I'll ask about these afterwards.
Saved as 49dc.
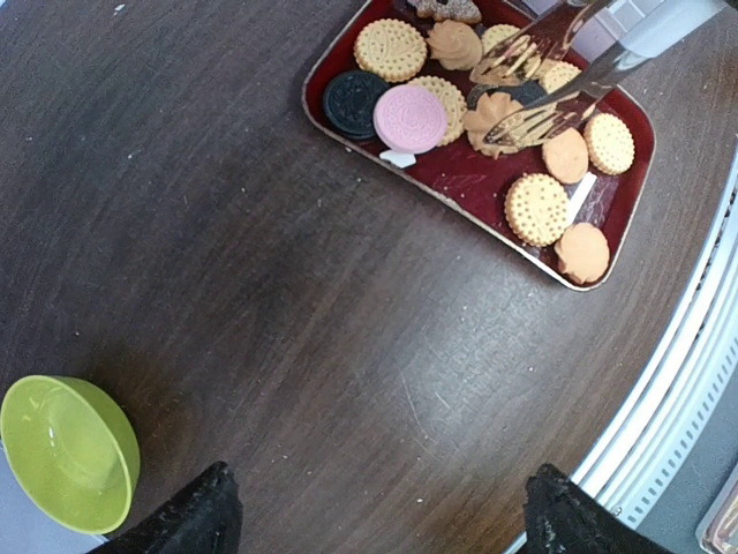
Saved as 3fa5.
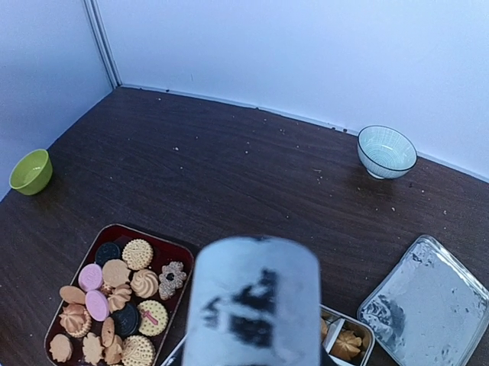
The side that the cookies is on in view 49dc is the right.
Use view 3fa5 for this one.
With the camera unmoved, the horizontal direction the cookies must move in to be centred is right.
